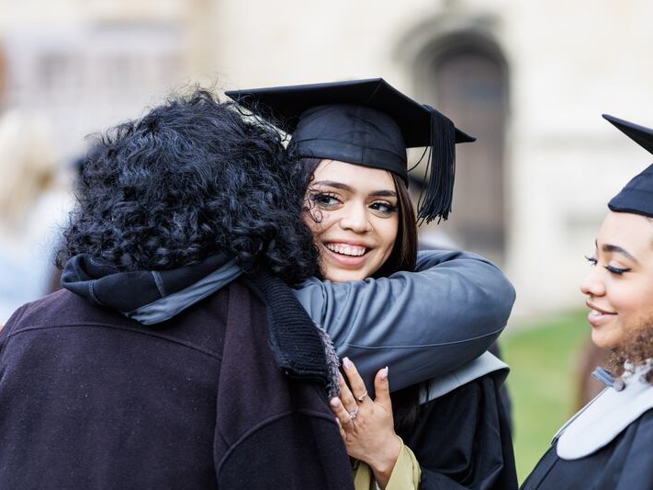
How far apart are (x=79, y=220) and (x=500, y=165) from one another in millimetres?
10735

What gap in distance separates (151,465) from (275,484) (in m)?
0.28

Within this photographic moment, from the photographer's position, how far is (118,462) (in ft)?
6.94

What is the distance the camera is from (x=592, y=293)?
2.34 meters

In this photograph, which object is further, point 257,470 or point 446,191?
point 446,191

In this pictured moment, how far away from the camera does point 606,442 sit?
2222 mm

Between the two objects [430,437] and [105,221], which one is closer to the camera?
[105,221]

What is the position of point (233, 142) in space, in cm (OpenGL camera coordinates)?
(-23, 25, -236)

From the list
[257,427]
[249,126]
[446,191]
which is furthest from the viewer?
[446,191]

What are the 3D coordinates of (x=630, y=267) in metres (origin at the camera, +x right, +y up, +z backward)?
(0.71, -0.05, -2.26)

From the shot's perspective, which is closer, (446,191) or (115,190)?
(115,190)

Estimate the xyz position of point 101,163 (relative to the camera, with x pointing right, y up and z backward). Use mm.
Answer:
(-568, 206, -2435)

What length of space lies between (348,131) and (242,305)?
0.77m

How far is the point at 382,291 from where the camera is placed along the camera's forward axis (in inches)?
95.3

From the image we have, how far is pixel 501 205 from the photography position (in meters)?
12.7

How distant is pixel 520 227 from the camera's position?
12.1 m

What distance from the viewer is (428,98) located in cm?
1235

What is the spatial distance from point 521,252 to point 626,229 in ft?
32.8

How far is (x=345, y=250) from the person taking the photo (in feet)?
8.84

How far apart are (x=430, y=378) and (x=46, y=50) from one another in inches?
426

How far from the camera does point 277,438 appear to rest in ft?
6.88

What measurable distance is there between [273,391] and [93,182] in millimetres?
733

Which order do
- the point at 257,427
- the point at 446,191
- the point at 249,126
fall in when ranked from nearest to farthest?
the point at 257,427
the point at 249,126
the point at 446,191
